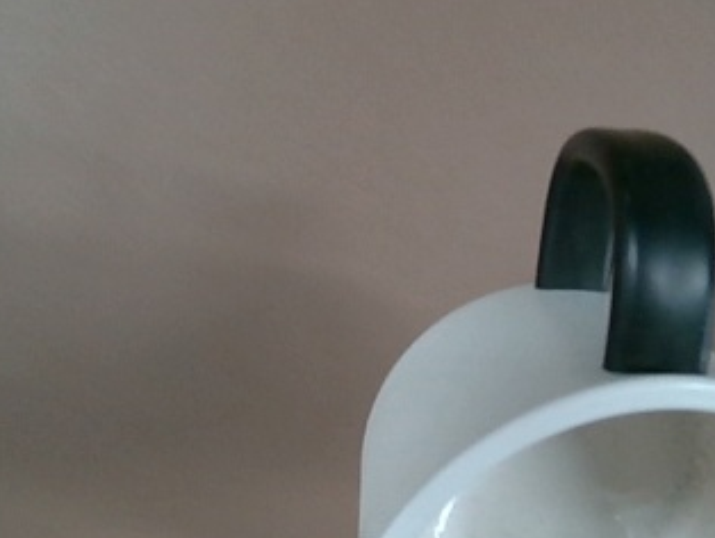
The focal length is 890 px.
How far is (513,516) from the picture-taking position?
0.663 ft

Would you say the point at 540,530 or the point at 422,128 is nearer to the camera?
the point at 540,530

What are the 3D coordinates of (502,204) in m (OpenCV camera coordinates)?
(0.059, -0.026, 0.359)

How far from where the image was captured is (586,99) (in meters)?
0.36

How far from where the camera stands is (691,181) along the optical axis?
0.439 ft

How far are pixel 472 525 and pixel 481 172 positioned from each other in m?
0.19

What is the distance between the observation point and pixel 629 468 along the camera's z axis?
0.646 ft

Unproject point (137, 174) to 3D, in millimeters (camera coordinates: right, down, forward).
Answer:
(-88, -38, 363)

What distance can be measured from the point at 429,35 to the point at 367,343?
0.416 feet

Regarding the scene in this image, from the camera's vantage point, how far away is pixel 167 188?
14.28 inches

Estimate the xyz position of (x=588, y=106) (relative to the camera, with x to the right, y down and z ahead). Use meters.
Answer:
(0.094, -0.066, 0.356)

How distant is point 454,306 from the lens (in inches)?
14.20

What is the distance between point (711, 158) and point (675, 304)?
0.25m

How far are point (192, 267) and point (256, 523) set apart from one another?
109 millimetres

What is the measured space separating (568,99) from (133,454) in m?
0.23

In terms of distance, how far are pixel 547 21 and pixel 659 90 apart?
5.3 cm

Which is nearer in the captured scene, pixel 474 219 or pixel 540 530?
pixel 540 530

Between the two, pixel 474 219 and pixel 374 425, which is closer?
pixel 374 425

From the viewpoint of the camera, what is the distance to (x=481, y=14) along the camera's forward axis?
0.36 m

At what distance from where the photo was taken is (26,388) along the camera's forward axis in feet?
1.21

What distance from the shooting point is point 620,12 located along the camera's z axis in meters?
0.35
